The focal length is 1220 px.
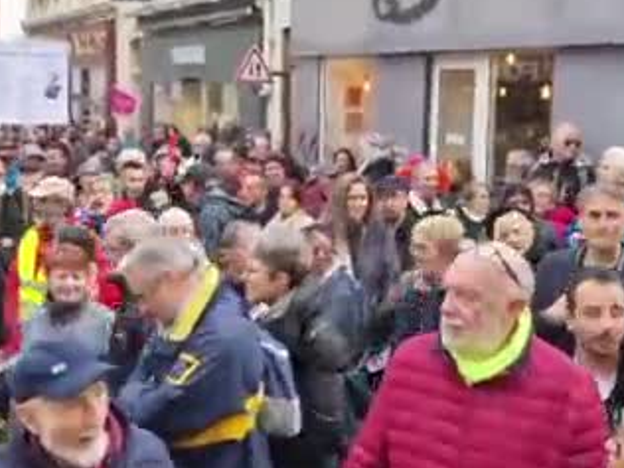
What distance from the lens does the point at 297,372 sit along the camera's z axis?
4418 mm

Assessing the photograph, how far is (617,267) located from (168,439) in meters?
2.17

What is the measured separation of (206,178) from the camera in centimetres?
1020

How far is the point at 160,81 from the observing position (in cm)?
2669

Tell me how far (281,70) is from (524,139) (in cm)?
718

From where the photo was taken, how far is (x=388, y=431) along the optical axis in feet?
11.4

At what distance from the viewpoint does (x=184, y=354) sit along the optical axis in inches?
150

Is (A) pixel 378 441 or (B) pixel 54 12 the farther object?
(B) pixel 54 12

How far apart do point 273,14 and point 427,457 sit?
17018 millimetres

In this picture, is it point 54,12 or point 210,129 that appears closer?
point 210,129

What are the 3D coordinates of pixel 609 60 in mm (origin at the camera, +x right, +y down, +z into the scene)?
(2613, -1529, 10890)

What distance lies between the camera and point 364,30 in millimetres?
15922

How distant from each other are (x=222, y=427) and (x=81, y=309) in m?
1.29

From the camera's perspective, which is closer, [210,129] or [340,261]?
[340,261]

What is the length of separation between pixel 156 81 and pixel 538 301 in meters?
22.6

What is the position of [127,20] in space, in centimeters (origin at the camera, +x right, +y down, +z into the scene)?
(-454, -524, 3001)

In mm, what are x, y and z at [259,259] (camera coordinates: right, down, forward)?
(-193, 94, 4487)

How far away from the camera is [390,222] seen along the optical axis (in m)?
7.48

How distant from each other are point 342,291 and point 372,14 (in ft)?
37.3

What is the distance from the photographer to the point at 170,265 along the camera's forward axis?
3857mm

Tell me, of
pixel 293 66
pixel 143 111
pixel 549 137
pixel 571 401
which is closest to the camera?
pixel 571 401

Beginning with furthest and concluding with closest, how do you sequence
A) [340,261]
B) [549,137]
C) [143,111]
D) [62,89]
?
[143,111] → [62,89] → [549,137] → [340,261]

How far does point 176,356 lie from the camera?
3825 millimetres
